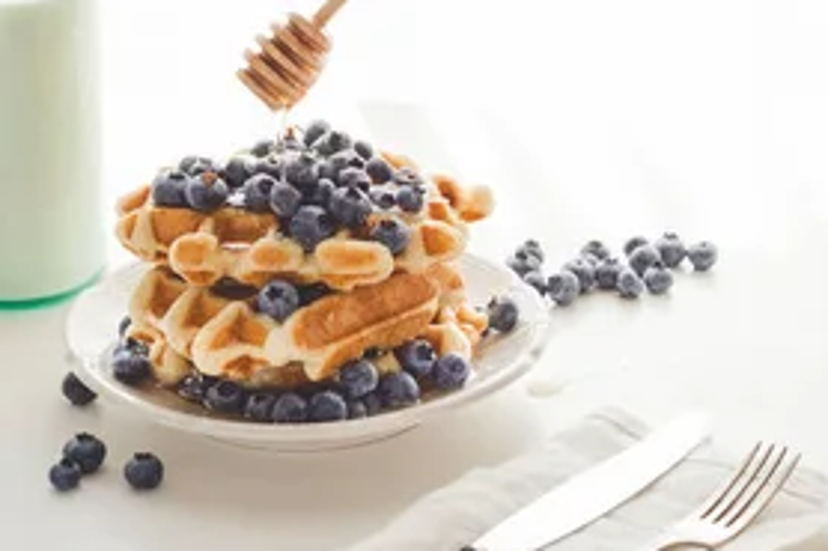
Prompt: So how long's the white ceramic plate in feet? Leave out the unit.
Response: 0.6

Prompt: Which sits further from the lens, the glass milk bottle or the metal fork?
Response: glass milk bottle

